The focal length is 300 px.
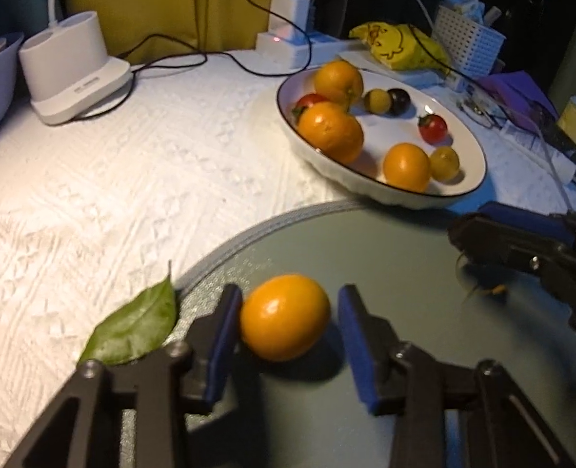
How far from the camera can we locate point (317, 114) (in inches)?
6.75

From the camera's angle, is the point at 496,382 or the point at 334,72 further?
the point at 334,72

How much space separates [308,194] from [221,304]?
0.103m

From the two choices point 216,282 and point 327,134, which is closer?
point 216,282

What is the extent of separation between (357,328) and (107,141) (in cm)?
21.2

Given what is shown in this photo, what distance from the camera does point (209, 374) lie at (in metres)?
0.073

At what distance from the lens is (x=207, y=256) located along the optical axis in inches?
5.72

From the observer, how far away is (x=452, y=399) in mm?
64

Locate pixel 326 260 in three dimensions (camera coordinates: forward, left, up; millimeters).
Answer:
(155, -20, -14)

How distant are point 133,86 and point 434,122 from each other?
286 millimetres

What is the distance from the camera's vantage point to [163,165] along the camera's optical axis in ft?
0.597

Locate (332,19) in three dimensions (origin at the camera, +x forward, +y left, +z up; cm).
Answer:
(31.8, -5.9, 28.3)

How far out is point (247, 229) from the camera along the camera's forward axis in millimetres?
160

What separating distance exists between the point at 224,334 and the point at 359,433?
7.4 cm

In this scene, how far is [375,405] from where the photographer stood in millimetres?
66

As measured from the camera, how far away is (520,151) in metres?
0.288

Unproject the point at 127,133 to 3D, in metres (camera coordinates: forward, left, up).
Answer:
(0.197, 0.125, 0.076)

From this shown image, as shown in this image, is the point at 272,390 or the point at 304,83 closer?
the point at 272,390

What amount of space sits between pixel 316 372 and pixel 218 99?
231 mm

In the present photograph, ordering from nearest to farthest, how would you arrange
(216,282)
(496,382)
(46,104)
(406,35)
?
(496,382) → (216,282) → (46,104) → (406,35)

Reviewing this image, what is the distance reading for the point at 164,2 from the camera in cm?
23.3

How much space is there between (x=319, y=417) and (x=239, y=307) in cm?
5.7

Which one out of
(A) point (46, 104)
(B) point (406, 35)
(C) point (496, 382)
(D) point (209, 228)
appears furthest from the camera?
(B) point (406, 35)
